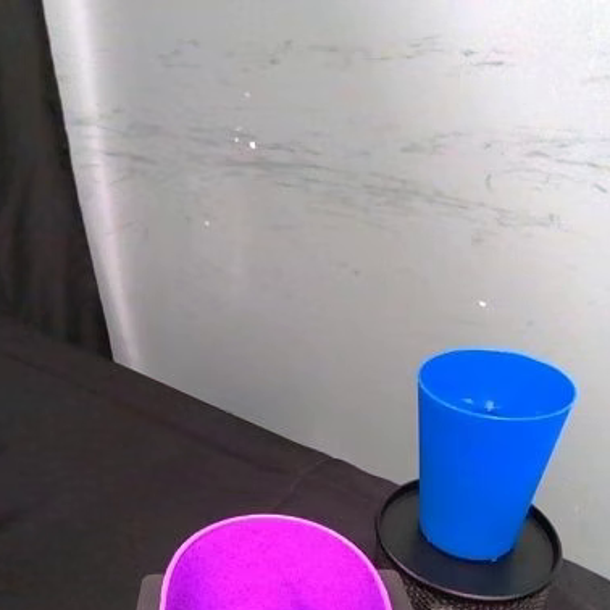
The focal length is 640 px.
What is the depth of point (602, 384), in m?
0.64
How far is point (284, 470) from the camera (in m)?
0.51
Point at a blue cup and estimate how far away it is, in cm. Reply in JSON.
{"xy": [468, 383], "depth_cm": 29.9}
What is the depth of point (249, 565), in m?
0.17
